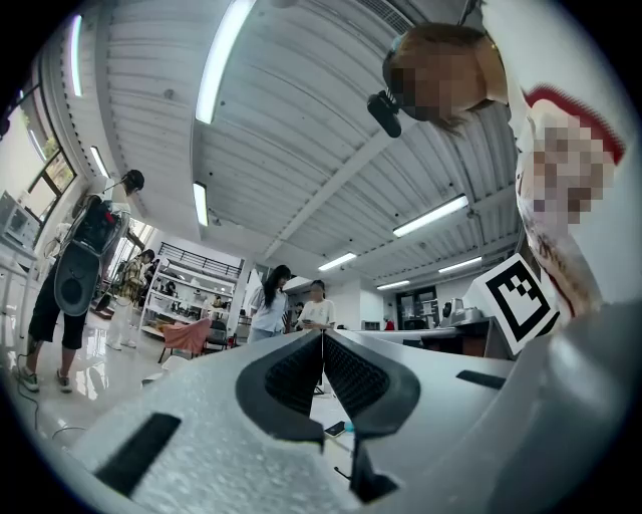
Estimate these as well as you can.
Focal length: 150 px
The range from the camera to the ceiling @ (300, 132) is 1.46 meters.
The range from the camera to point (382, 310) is 5.46 meters.
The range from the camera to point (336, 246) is 3.72 meters.
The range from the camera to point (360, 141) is 1.51 meters.
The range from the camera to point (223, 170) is 1.91 meters.
